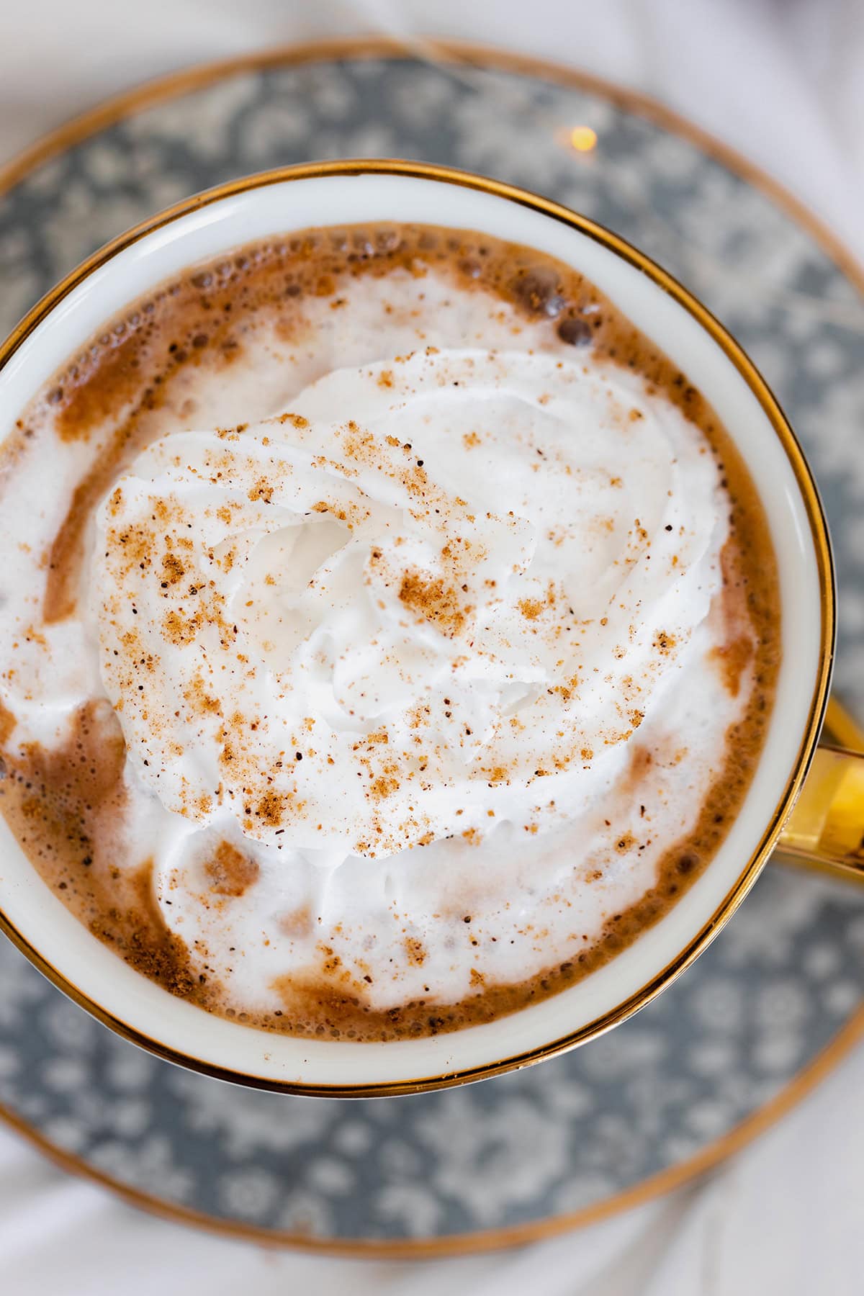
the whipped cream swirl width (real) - 6.1 centimetres
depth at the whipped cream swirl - 14.9 centimetres
